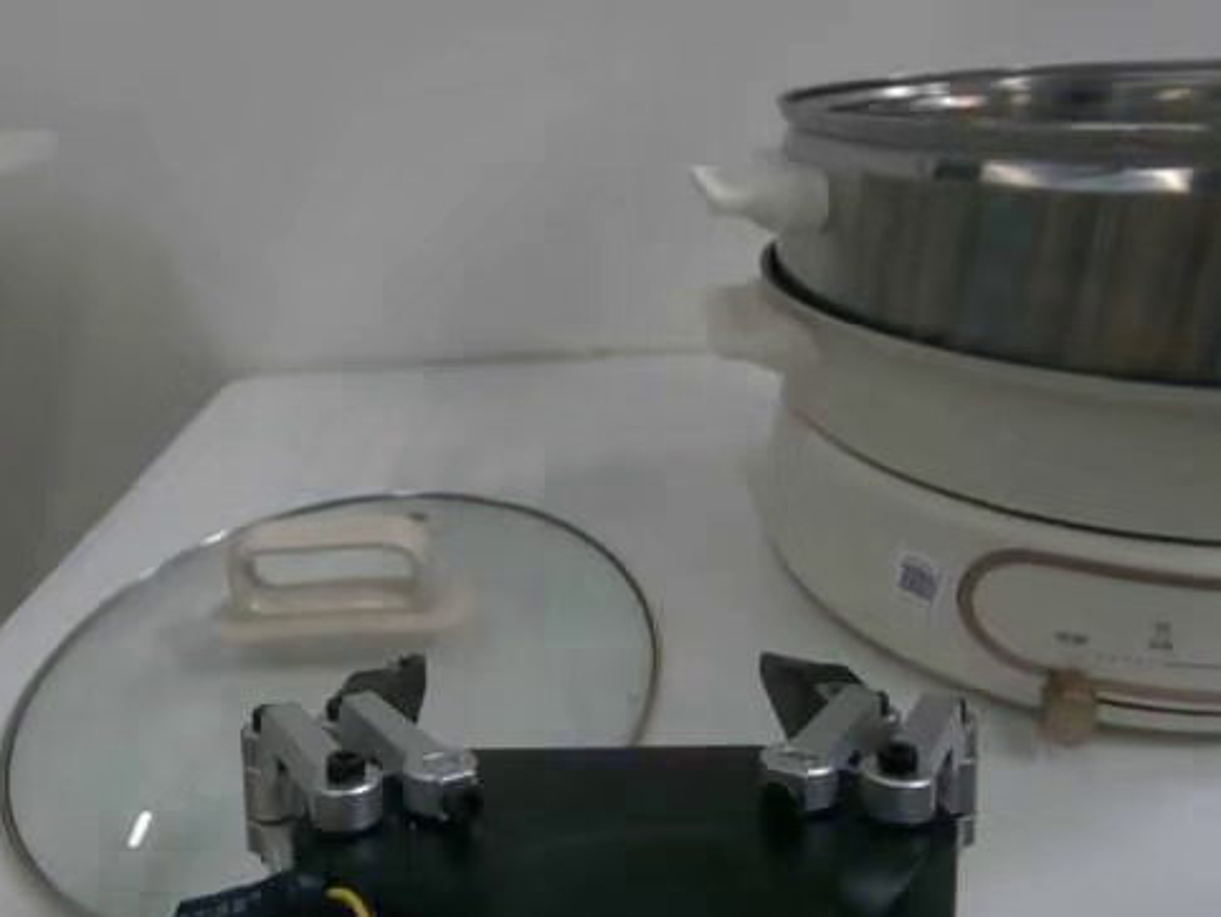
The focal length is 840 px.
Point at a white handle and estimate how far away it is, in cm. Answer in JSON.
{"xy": [773, 193], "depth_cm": 31.9}
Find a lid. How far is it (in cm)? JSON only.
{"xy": [158, 690], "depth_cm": 37.2}
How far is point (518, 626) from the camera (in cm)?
39.9
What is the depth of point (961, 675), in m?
0.330
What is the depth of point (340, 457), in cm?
57.3
